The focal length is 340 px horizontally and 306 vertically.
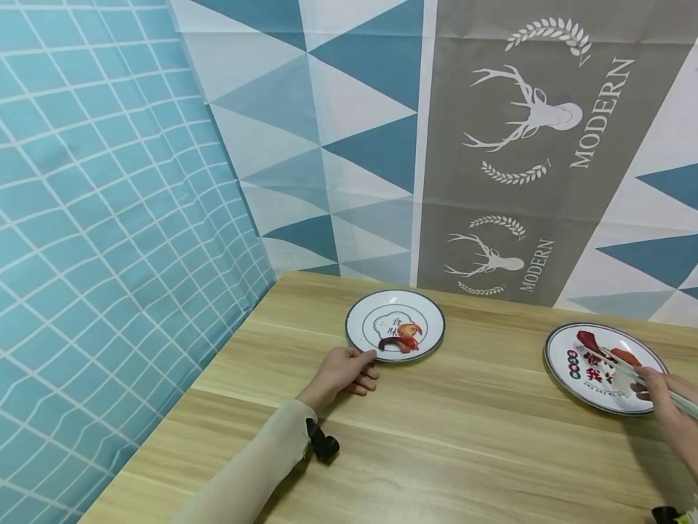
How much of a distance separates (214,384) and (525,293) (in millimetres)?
627

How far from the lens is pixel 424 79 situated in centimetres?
46.4

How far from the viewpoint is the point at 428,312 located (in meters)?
0.684

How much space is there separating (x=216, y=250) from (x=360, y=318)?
31.7cm

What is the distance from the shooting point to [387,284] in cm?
77.8

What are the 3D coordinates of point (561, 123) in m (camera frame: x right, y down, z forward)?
(0.294, -0.214, 0.434)

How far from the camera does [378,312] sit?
70.8cm

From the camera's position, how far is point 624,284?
1.874ft

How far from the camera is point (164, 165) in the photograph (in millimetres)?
572

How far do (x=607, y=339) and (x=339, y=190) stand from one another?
58.6cm

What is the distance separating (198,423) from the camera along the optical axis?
0.569m

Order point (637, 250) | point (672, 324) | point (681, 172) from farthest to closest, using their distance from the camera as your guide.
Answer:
point (672, 324) > point (637, 250) > point (681, 172)

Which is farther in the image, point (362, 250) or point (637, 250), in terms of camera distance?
point (362, 250)

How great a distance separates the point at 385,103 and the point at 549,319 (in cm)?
55.5

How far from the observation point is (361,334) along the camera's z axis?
0.667 metres

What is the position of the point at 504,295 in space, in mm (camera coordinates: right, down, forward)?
(340, 83, 703)

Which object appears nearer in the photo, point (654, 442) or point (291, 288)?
point (654, 442)

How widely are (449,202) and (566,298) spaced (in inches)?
13.44

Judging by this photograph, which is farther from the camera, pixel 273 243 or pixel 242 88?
pixel 273 243

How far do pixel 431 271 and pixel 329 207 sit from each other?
0.265 metres

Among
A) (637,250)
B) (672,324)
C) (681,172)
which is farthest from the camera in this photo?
(672,324)

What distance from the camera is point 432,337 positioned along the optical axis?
0.638 metres

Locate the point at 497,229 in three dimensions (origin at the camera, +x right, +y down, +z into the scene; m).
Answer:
(0.271, -0.066, 0.588)
